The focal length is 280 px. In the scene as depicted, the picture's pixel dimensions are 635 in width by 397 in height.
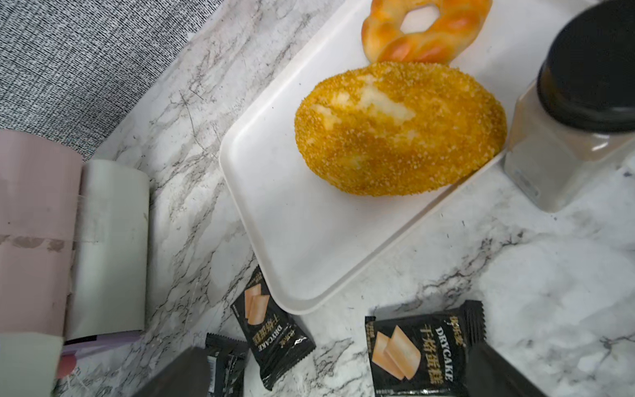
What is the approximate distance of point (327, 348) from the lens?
0.220 metres

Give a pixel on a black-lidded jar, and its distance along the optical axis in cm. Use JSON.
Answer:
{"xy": [593, 98], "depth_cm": 8.6}

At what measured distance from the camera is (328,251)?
0.239m

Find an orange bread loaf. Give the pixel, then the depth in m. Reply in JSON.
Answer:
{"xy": [397, 127], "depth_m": 0.177}

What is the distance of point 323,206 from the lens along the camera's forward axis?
25.4cm

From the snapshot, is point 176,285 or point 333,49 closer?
point 333,49

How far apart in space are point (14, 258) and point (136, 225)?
112 millimetres

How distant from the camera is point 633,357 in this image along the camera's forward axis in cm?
13.2

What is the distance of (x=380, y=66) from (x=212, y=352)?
0.910 ft

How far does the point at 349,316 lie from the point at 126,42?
0.543 meters

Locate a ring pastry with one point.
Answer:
(424,12)

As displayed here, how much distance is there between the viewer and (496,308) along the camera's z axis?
6.65 inches

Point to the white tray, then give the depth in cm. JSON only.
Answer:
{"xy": [296, 225], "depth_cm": 26.4}

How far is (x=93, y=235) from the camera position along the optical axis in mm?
319

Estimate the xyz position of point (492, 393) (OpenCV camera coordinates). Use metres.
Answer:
(0.055, 0.057, 0.080)

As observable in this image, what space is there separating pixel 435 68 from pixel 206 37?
397 millimetres

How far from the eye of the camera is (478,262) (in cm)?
18.0

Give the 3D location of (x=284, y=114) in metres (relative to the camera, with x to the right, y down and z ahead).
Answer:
(-0.035, -0.086, 0.312)

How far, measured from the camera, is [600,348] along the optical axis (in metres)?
0.139

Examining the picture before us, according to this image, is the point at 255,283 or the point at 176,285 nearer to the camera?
the point at 255,283

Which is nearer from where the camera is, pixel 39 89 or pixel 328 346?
pixel 328 346
